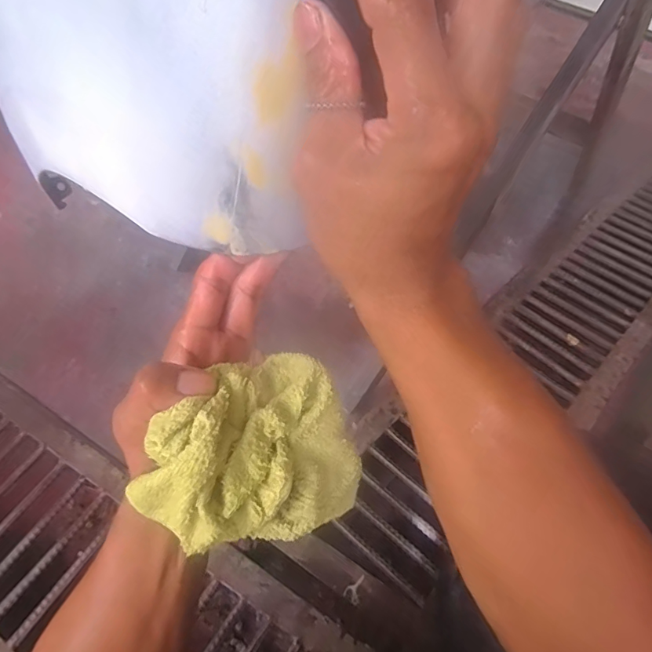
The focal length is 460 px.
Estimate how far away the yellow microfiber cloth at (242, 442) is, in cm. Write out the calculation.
Endpoints: (126, 485), (358, 484)
True size ~ 11.1 cm
Apparent size = sqrt((358 - 126)**2 + (485 - 484)**2) = 232 px
Depth = focal length * true size / apparent size = 460 * 11.1 / 232 = 22.0 cm
